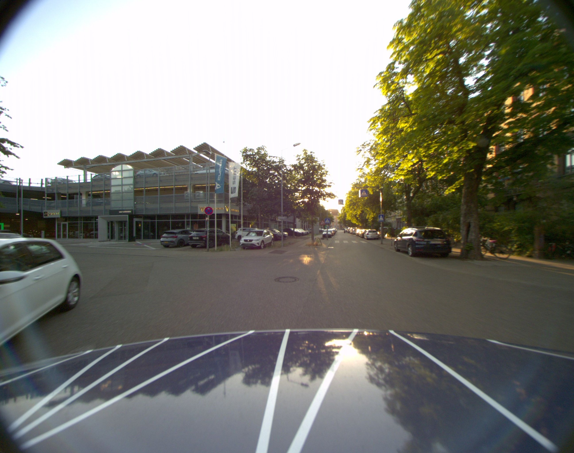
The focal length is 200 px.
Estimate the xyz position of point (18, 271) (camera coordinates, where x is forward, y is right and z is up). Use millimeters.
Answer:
(2918, -3912, -625)

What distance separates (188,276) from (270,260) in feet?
15.6

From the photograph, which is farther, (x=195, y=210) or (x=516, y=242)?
(x=195, y=210)

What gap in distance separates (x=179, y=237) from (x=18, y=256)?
1521 cm

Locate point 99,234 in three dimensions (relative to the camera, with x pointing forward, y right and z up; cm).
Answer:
(2383, -2230, -70)

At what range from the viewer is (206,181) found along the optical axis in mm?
21627

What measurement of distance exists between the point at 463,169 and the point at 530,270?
17.4ft

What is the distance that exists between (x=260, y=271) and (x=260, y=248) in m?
7.25

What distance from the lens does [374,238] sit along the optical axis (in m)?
28.6

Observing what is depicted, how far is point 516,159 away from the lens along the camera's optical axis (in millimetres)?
8650

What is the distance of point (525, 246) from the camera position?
10244 millimetres

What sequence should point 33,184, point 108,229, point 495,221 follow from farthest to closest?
point 33,184, point 108,229, point 495,221

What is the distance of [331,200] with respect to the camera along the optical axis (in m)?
19.1

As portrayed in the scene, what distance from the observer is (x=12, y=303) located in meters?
2.55

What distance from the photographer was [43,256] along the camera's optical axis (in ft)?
11.6

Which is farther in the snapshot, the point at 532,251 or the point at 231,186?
the point at 231,186

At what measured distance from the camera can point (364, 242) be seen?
24987 mm

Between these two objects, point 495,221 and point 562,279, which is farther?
point 495,221

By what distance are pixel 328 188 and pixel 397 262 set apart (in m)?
10.6

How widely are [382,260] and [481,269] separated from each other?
375 centimetres

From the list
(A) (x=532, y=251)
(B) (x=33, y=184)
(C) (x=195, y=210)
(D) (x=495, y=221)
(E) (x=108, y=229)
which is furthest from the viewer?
(B) (x=33, y=184)

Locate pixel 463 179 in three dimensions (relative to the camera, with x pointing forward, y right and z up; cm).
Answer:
(1024, 893, 249)

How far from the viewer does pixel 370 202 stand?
29430 mm
